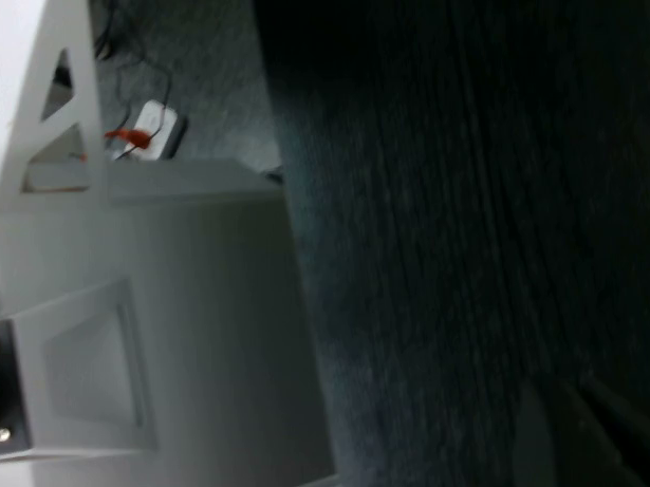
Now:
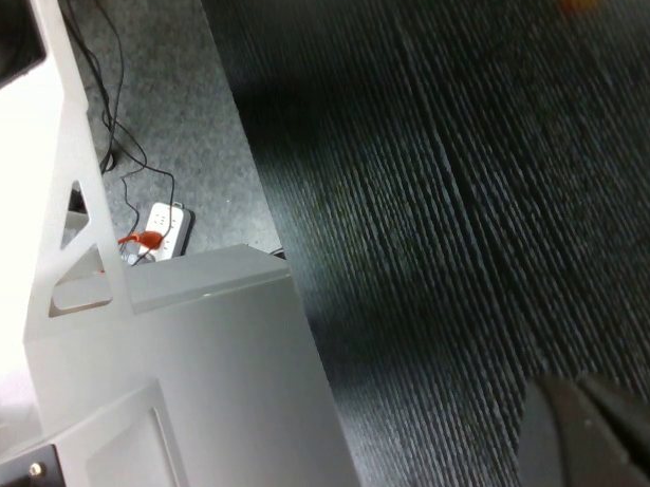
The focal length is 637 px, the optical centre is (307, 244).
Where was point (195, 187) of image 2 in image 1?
[191, 93]
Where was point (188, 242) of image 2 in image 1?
[177, 148]
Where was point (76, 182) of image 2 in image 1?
[65, 50]
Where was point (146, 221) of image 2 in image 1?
[136, 119]
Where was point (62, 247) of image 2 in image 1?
[42, 119]
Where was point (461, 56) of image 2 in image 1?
out of view
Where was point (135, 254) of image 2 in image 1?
[120, 150]
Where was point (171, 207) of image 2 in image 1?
[164, 109]
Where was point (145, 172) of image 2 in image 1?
[141, 67]
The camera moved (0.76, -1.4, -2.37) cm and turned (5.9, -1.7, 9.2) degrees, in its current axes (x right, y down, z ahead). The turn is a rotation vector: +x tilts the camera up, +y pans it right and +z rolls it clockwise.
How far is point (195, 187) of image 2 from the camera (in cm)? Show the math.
In image 1: (191, 93)
Lens distortion: small
Corrected for the turn = (191, 93) rotated by (-5.9, 1.7, -9.2) degrees = (195, 180)
Parallax in y = 180 − 187 = -7 px, too small to triangulate
Estimated depth ≈ 129.1 cm
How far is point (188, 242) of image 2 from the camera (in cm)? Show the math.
In image 1: (177, 148)
Lens distortion: small
Corrected for the turn = (177, 148) rotated by (-5.9, 1.7, -9.2) degrees = (189, 234)
Parallax in y = 234 − 242 = -8 px, too small to triangulate
Estimated depth ≈ 128.0 cm
